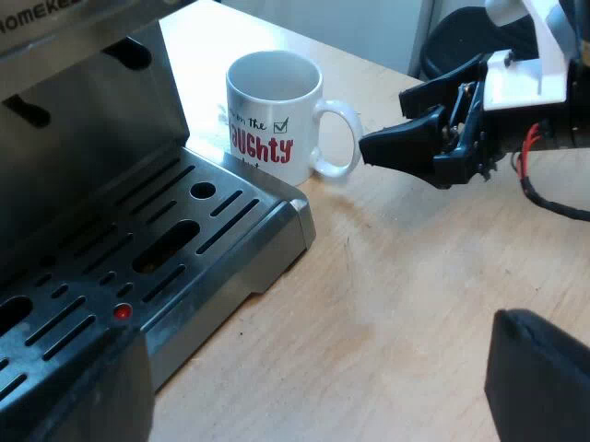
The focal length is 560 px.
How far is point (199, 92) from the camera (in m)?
0.60
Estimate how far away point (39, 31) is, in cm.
19.8
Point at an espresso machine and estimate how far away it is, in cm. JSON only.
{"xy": [92, 120], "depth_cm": 37.1}
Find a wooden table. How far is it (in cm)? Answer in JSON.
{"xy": [396, 304], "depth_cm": 42.4}
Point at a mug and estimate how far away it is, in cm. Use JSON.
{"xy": [274, 115], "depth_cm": 44.1}
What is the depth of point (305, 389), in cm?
37.1
